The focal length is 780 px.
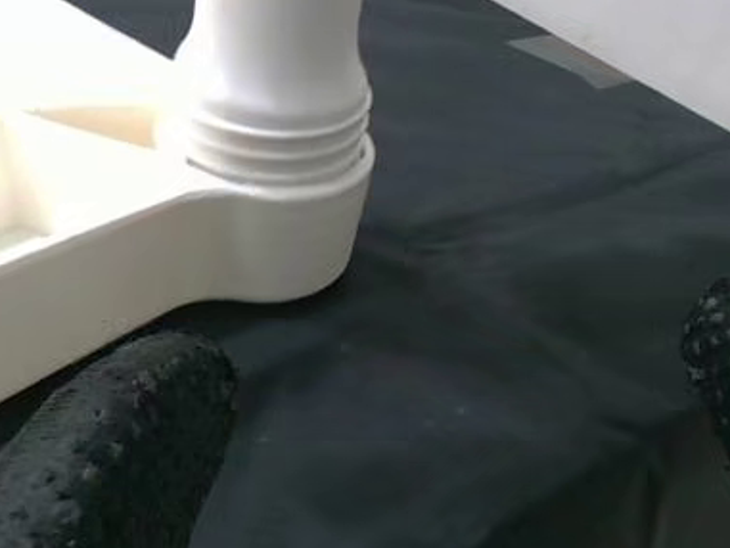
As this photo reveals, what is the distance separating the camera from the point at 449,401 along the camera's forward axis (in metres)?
0.20

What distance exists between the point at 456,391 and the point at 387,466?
33 millimetres

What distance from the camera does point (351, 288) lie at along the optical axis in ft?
0.75

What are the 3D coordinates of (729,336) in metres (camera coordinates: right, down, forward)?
(0.042, 0.007, 0.087)

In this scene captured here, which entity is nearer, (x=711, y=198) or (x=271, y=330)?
(x=271, y=330)

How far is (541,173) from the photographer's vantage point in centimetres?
30.7

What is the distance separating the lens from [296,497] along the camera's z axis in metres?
0.17

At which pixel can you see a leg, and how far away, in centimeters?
[284, 0], 18.0 centimeters

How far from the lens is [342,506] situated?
0.552 ft

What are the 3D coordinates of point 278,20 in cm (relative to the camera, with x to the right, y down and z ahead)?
(-2.0, -5.9, 18.3)

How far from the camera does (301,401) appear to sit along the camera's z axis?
7.51 inches

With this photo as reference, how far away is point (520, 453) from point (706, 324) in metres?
0.10

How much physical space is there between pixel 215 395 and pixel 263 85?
109mm

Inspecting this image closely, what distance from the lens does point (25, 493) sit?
6.2cm

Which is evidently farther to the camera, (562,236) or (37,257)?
(562,236)

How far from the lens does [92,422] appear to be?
72 millimetres

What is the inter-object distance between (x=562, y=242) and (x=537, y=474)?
0.352ft
